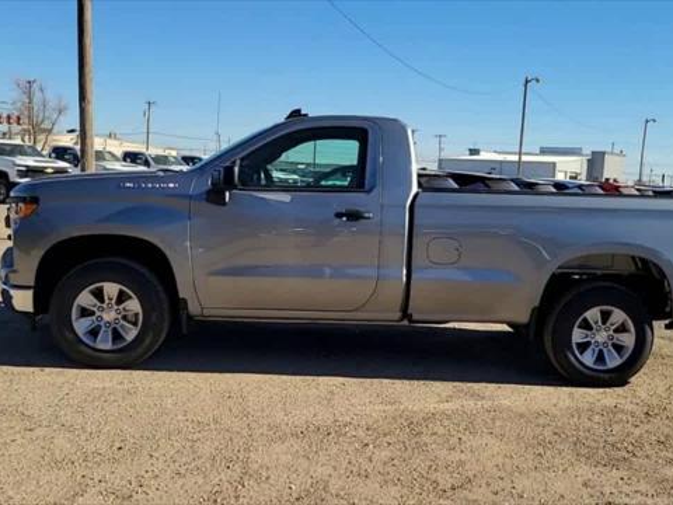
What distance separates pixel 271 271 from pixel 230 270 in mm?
313

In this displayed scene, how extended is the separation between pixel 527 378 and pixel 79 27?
10.7 metres

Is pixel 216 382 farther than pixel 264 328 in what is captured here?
No

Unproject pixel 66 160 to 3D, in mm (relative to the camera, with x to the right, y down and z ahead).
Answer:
(-10468, -3570, 30281)

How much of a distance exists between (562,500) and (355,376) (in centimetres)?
233

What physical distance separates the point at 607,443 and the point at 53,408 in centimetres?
350

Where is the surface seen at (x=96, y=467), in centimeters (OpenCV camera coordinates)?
(-126, 113, 409)

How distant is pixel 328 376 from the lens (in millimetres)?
5868

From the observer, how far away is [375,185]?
19.1 ft

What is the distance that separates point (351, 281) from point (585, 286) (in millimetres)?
1826

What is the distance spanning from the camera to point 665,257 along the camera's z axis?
5702 mm

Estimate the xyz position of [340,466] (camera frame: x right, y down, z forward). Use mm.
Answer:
(20, 1163, 4154)

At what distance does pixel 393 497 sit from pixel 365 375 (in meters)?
2.16

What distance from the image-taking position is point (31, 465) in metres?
4.12

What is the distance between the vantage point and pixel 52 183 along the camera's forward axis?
19.6 feet

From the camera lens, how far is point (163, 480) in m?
3.95

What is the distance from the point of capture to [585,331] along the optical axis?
584 cm

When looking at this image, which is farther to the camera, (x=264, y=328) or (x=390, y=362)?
(x=264, y=328)

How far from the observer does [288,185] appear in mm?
5901

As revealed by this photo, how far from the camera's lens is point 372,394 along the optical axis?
543cm

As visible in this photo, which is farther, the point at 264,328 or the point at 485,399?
the point at 264,328
